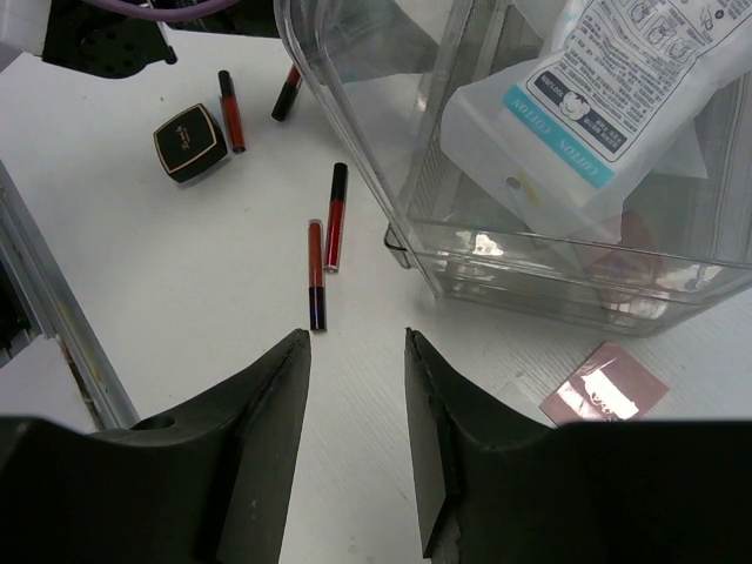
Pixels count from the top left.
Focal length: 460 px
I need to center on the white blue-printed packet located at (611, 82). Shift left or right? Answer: Looks like right.
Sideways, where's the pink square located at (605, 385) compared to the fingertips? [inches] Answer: Just about 6.9 in right.
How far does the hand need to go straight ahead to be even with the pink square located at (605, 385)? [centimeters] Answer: Roughly 7.7 cm ahead of the tips.
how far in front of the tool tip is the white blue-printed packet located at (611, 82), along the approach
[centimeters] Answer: Approx. 12.0 cm.
